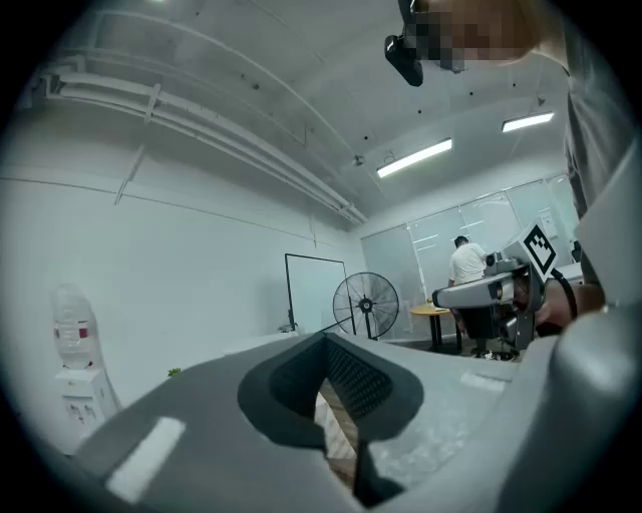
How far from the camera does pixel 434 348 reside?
68.78 inches

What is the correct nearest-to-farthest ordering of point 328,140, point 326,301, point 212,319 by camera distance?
point 212,319 < point 326,301 < point 328,140

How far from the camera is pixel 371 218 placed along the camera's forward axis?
10.547ft

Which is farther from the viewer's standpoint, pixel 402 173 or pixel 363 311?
pixel 402 173

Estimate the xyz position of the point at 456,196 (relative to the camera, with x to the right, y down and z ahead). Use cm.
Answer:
(244.3, -111.7, 210.3)

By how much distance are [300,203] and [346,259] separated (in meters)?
1.473

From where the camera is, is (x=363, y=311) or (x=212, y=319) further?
(x=363, y=311)

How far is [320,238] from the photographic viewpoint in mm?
2642

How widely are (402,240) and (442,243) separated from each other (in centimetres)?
75.1

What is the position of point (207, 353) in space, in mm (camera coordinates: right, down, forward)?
(-927, 768, 923)

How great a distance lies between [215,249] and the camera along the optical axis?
4.053 feet

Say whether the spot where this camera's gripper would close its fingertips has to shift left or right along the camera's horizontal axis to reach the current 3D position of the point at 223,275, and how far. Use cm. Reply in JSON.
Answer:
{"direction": "left", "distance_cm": 91.8}

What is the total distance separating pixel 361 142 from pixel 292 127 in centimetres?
124.8

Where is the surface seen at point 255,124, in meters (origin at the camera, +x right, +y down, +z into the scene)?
(-0.974, -1.943, 1.666)

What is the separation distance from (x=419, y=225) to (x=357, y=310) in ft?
6.777

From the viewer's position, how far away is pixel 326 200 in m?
2.346

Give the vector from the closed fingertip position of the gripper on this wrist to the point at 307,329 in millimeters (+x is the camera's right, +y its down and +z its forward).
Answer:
(-161, 677, 1352)

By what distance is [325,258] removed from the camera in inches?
101.78

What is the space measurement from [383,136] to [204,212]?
2.978 m

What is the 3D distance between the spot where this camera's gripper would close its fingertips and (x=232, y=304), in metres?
1.445

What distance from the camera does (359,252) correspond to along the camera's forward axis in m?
3.326

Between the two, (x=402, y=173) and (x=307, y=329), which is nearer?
(x=307, y=329)

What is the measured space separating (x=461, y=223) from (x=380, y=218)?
1.582 meters

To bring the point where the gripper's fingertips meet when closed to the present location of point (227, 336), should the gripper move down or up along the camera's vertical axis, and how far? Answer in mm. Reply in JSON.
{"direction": "down", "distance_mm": 625}

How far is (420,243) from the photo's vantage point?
2.541 metres

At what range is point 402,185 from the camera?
9.107 ft

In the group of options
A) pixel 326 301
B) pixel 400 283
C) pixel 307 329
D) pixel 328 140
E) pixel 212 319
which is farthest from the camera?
pixel 400 283
